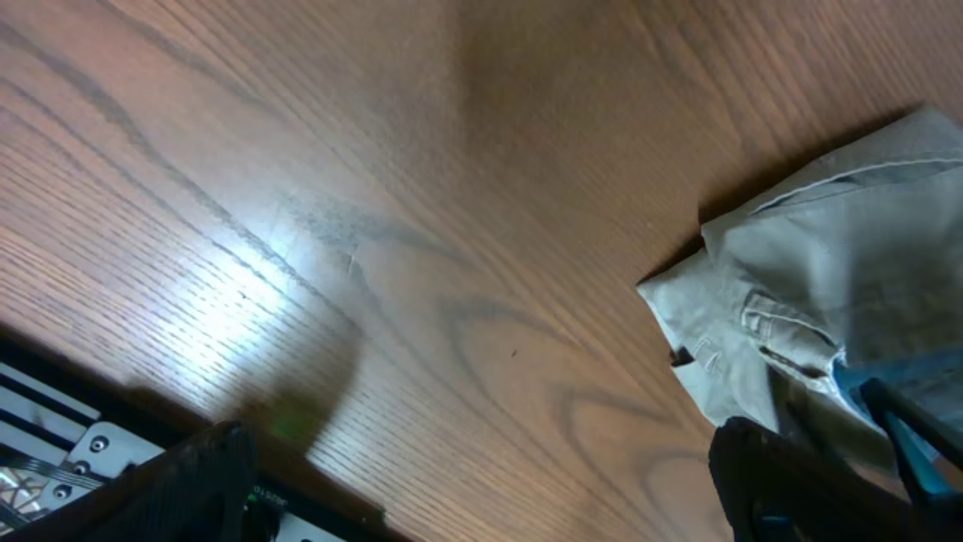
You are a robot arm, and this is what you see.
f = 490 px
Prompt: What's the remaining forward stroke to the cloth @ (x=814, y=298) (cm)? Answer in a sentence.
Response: In the pointing direction, the distance still to close between the jaws and the cloth is 18.8 cm.

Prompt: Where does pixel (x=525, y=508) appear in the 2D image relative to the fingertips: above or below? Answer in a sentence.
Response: Pixel (x=525, y=508) appears below the fingertips in the 2D image.

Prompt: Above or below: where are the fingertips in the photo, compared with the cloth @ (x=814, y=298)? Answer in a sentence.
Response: In the photo, the fingertips are below the cloth @ (x=814, y=298).

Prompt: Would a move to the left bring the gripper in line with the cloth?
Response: no

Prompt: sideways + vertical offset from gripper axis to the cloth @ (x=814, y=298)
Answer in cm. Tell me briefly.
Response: Go 20.2 cm right and 7.2 cm down.

